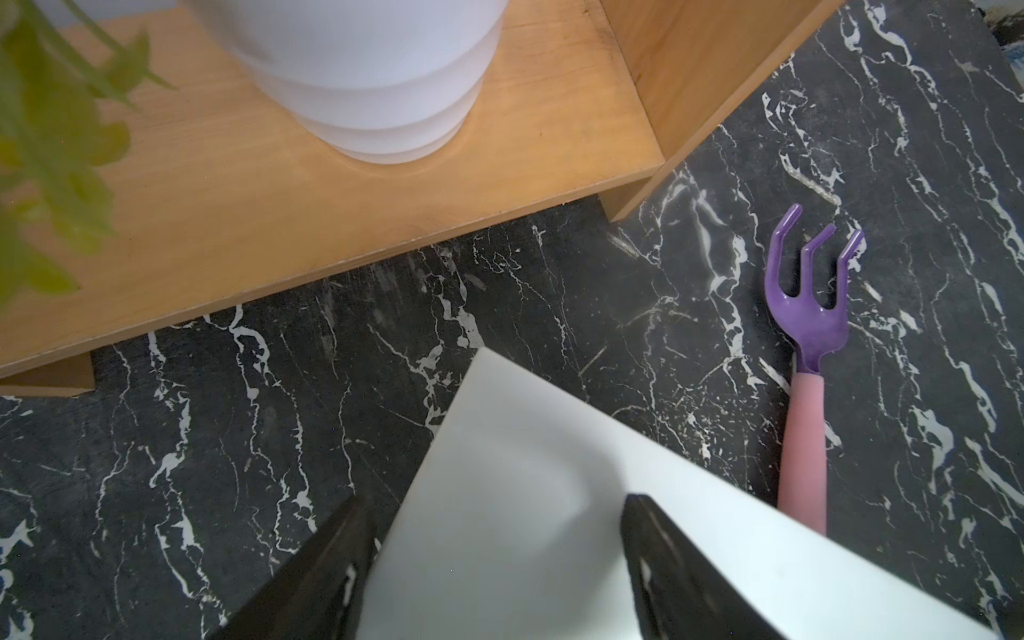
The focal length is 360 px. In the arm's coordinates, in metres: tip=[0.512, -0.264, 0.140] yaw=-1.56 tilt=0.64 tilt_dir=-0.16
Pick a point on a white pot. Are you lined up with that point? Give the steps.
White pot: pixel (375, 70)
Going straight down, the gripper lands at: (501, 515)
Offset right in the picture ~ -0.039 m
Offset up in the picture ~ 0.118 m
Picture right, in the arm's axes = (cos(yaw), sin(yaw)) = (cos(-1.56), sin(-1.56)) = (0.011, -1.000)
Picture up, in the arm's axes = (-sin(yaw), cos(yaw)) = (1.000, 0.011)
Move = offset right * picture right + offset up * picture up = -0.039 * (0.011, -1.000) + 0.118 * (1.000, 0.011) = (0.118, 0.040) m
Goal = tip + move = (0.512, -0.264) + (0.118, 0.040) = (0.630, -0.224) m
Length of the move = sqrt(0.118**2 + 0.040**2) = 0.125 m
Lined up (within 0.02 m)? 0.125 >= 0.02, so no
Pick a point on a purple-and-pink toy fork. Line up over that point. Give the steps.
Purple-and-pink toy fork: pixel (816, 327)
Going straight down, the gripper lands at: (501, 515)
Offset right in the picture ~ 0.241 m
Offset up in the picture ~ 0.065 m
Picture right, in the arm's axes = (cos(yaw), sin(yaw)) = (cos(-1.56), sin(-1.56)) = (0.011, -1.000)
Picture up, in the arm's axes = (-sin(yaw), cos(yaw)) = (1.000, 0.011)
Move = offset right * picture right + offset up * picture up = 0.241 * (0.011, -1.000) + 0.065 * (1.000, 0.011) = (0.068, -0.240) m
Goal = tip + move = (0.512, -0.264) + (0.068, -0.240) = (0.580, -0.504) m
Length of the move = sqrt(0.068**2 + (-0.240)**2) = 0.249 m
Already lined up (within 0.02 m)? 0.249 >= 0.02, so no
